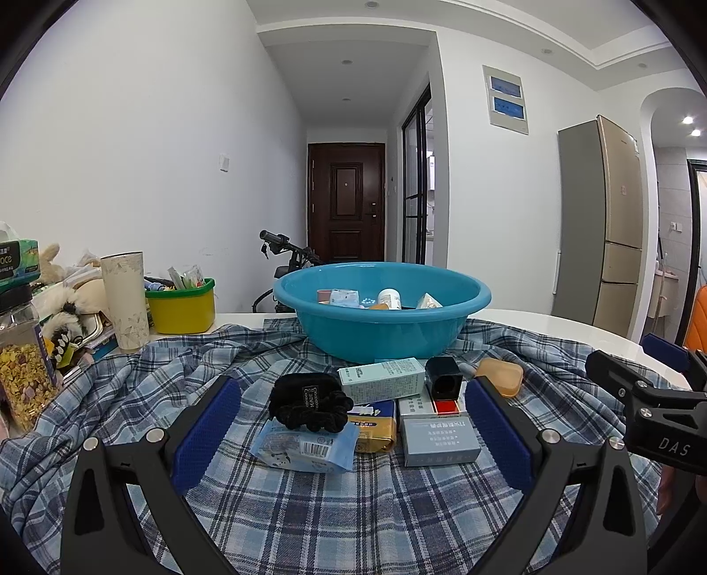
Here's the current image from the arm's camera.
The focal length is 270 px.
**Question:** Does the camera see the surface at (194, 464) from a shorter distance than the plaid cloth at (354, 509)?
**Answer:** Yes.

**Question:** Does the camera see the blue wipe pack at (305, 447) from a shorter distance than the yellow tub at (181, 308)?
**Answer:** Yes.

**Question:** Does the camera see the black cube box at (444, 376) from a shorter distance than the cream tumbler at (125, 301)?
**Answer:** Yes.

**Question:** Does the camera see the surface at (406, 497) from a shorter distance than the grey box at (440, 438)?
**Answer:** Yes.

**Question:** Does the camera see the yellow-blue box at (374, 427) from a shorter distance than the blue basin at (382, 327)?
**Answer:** Yes.

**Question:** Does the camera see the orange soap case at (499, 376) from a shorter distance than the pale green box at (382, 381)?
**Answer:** No.

